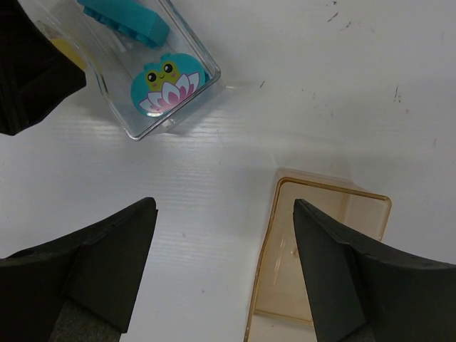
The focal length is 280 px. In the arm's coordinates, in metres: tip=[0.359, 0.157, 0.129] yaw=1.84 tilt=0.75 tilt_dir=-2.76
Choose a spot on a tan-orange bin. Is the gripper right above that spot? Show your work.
Tan-orange bin: pixel (282, 278)
Spot straight below the gripper: (241, 174)
Offset right in the picture ≈ 0.040 m
Offset up in the picture ≈ -0.102 m
Picture right, in the arm's axes = (cos(yaw), sin(yaw)) = (cos(1.84), sin(1.84)) = (-0.266, 0.964)
Picture up, in the arm's axes = (-sin(yaw), cos(yaw)) = (-0.964, -0.266)
Move = offset right × picture right + offset up × picture up = 0.040 × (-0.266, 0.964) + (-0.102) × (-0.964, -0.266) = (0.088, 0.066) m
Target = tip + move = (0.359, 0.157) + (0.088, 0.066) = (0.447, 0.223) m
Distance to move = √(0.088² + 0.066²) = 0.110 m
Lined up (within 0.02 m)? 0.110 ≥ 0.02, so no
